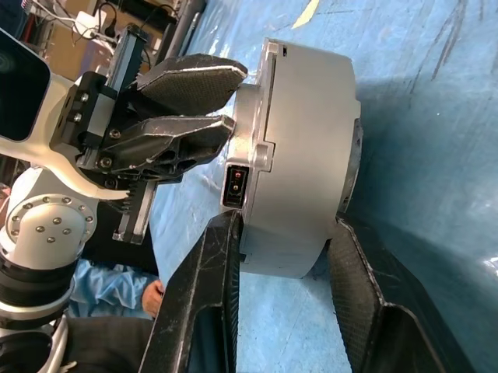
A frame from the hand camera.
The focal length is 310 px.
How long is the motor housing from one end to the other?
a) 0.162 metres
b) 0.076 metres
c) 0.345 metres
b)
Edge to edge, how wide is the motor housing?
a) 0.028 metres
b) 0.055 metres
c) 0.020 metres
d) 0.039 metres
d)
From the camera, how far is the motor housing?
a) 0.047 metres
b) 0.085 metres
c) 0.026 metres
b)
